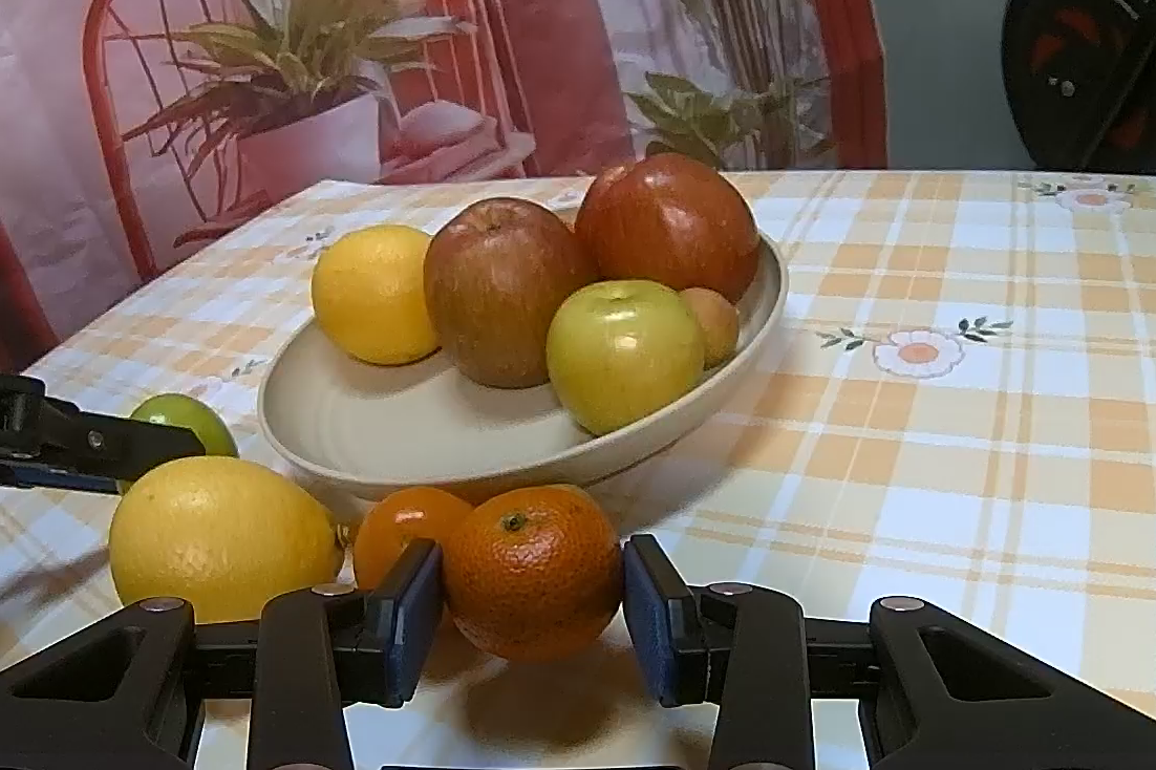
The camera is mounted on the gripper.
**Determine the physical width of the yellow-green apple. Use a full sentence.**
The yellow-green apple measures 4.6 centimeters across.

**The exercise bike at pixel (1134, 36) to the small tan fruit at pixel (712, 321), how far? Use a full sentence.**
The exercise bike and the small tan fruit at pixel (712, 321) are 109.3 centimeters apart.

**Ranking the yellow-green apple and the beige plate by distance from the camera, which comes out farther? Use a full sentence.**
Out of the yellow-green apple and the beige plate, the one further from the camera is the beige plate.

**depth of the large yellow lemon
Use a full sentence.**
Relative to the camera, the large yellow lemon sits at a depth of 17.7 centimeters.

**Can you see whether the small tan fruit at pixel (712, 321) or the yellow citrus fruit at pixel (376, 292) is farther from the camera? Use a full sentence.**
Comparing the yellow citrus fruit at pixel (376, 292) and the small tan fruit at pixel (712, 321), the more distant object is the yellow citrus fruit.

**I need to know which is nearer the camera, the mandarin or the exercise bike. Use a full sentence.**
Comparing the mandarin with the exercise bike, the nearer to the camera is the mandarin.

